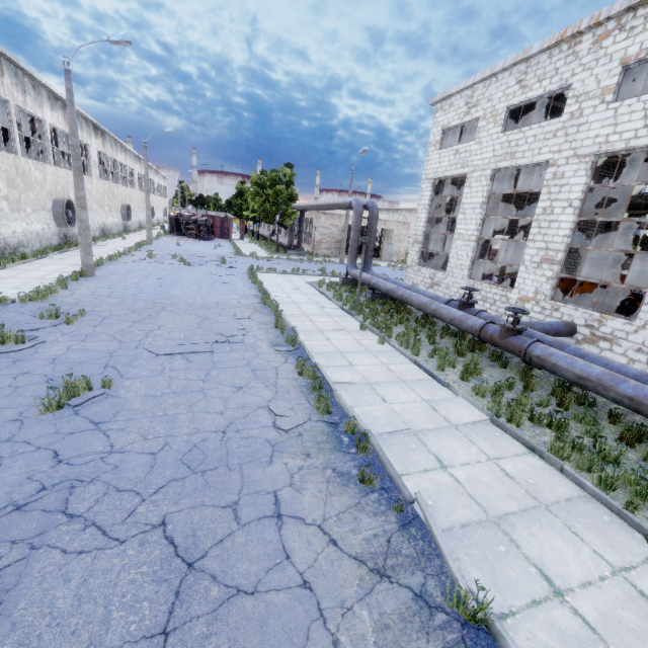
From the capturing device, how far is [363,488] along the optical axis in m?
4.80

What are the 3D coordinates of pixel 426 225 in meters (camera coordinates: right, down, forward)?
(6.32, -6.07, 19.92)

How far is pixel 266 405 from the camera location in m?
6.64

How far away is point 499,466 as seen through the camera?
561 cm

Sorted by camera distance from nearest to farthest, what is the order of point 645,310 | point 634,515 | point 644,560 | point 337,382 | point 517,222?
point 644,560
point 634,515
point 337,382
point 645,310
point 517,222

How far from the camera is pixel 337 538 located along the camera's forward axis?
13.1 feet

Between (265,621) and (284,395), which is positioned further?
(284,395)

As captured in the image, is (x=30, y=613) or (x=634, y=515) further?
(x=634, y=515)

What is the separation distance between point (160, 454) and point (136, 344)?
479 centimetres

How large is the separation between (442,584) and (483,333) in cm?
769

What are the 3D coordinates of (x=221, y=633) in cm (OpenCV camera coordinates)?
(-94, 283, 296)

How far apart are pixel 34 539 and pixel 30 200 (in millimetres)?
22853

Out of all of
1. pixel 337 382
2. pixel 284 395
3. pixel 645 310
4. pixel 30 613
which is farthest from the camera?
pixel 645 310

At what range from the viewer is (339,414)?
260 inches

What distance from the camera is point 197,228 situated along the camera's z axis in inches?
1644

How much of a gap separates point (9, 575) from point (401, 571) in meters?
4.05

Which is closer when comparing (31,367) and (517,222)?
(31,367)

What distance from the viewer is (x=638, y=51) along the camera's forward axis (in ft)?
32.6

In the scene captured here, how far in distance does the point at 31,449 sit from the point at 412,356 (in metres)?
8.63

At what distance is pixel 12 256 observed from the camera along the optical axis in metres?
16.9

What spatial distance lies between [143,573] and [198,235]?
43.5m

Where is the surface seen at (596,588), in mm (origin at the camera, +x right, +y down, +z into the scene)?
(3148, 3055, 3738)

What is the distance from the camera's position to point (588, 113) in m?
11.2
